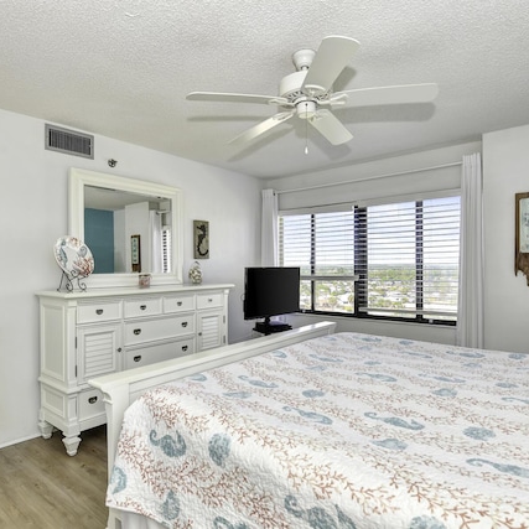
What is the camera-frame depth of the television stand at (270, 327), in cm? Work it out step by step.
Edge pixels: (253, 330), (288, 323)
True size parallel to the image plane ~ 35.9 cm
Size in the image = sqrt((288 - 253)**2 + (330 - 323)**2) = 36 px
Focal length ~ 380 px
Depth = focal length * true size / size in the image = 380 * 35.9 / 36 = 378.9 cm
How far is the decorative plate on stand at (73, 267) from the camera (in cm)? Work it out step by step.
Edge pixels: (70, 235), (70, 292)
True size parallel to the image plane ~ 41.0 cm
Size in the image = 292 - 235 = 57 px
Depth = focal length * true size / size in the image = 380 * 41.0 / 57 = 273.3 cm
